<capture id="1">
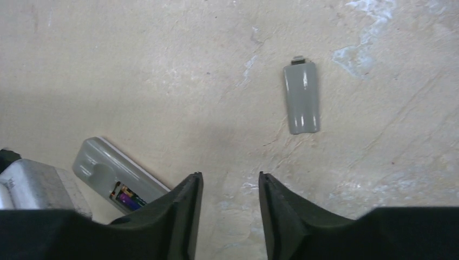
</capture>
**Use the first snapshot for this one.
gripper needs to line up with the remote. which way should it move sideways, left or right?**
left

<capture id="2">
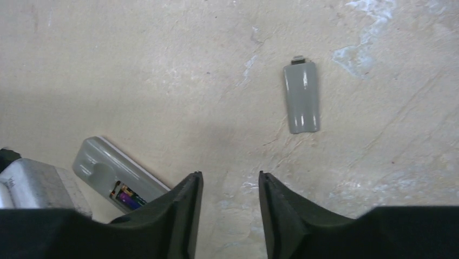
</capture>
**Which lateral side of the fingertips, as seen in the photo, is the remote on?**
left

